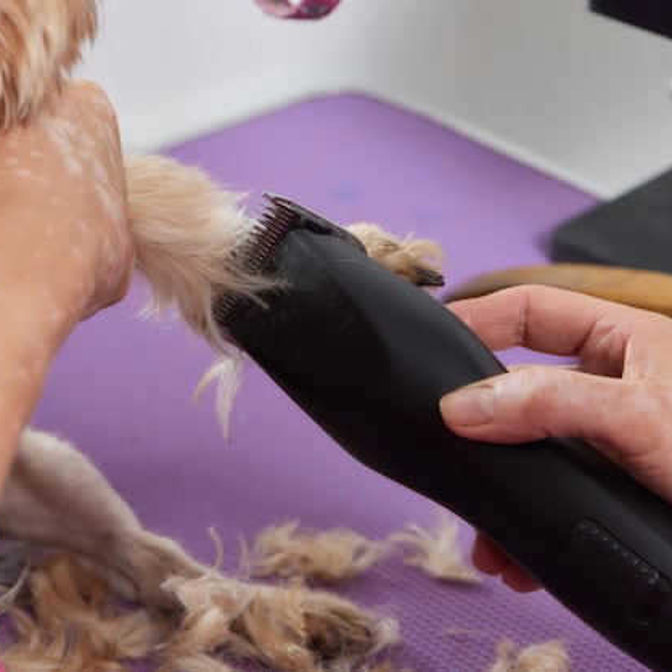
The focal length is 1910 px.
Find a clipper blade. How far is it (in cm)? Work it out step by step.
Position in the image: (269, 241)
Endpoints: (214, 303), (309, 209)
Apparent span = √((309 − 214)² + (303 − 209)²) = 134 px
Physical span ≈ 3.9 cm
Distance = focal length × physical span / apparent span = 1910 × 3.9 / 134 = 55.6 cm
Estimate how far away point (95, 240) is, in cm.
47.0
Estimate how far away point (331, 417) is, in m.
0.542
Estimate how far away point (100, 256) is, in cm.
47.1
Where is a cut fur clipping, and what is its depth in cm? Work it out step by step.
Position in the image: (314, 553)
Endpoints: (251, 553), (388, 553)
Apparent span = 388 − 251 = 137 px
Physical span ≈ 4.5 cm
Distance = focal length × physical span / apparent span = 1910 × 4.5 / 137 = 62.7 cm
